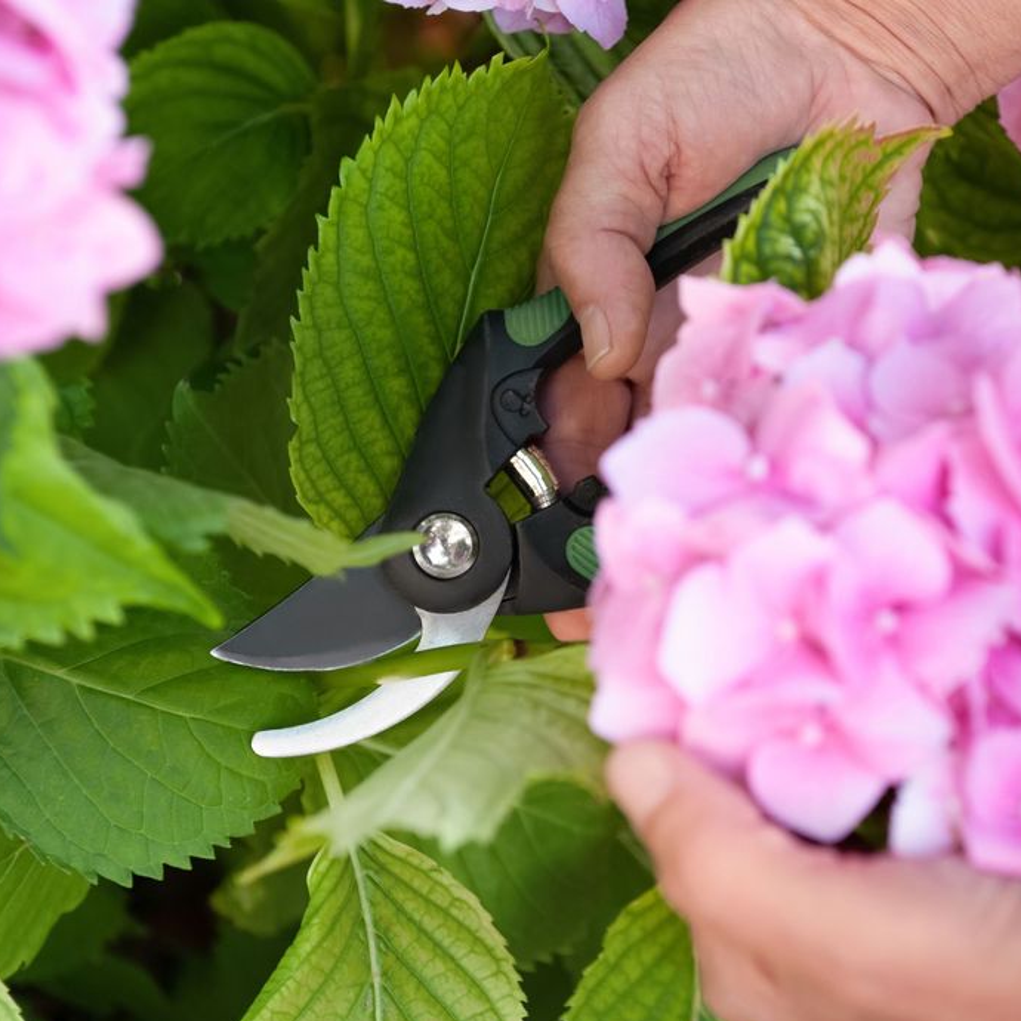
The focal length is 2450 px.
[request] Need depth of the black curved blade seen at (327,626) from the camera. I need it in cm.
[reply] 58.8
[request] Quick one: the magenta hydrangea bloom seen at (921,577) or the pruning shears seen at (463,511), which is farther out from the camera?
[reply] pruning shears
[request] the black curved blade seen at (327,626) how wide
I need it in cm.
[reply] 2.2
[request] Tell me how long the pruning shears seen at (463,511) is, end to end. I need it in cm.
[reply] 19.2
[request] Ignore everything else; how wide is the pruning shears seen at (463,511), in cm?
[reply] 5.5
